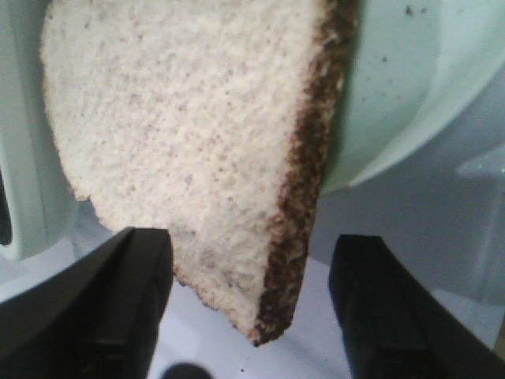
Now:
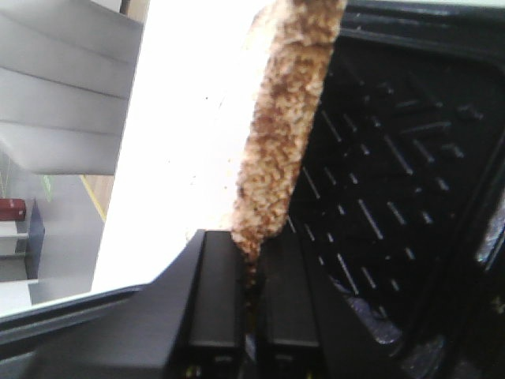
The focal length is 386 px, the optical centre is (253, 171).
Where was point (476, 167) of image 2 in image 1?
out of view
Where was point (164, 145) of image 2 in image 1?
out of view
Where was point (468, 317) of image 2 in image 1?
out of view
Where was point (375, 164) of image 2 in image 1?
out of view
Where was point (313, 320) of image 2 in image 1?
on the gripper
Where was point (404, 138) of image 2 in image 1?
out of view
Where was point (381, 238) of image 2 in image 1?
out of view
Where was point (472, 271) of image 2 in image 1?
out of view
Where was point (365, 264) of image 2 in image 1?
out of view
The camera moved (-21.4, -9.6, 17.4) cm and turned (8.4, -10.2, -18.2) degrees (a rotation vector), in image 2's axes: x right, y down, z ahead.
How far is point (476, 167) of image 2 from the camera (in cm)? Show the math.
In image 1: out of view, so can't triangulate
Estimated depth ≈ 12.1 cm
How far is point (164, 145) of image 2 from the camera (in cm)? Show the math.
In image 1: out of view, so can't triangulate
Estimated depth ≈ 42.7 cm
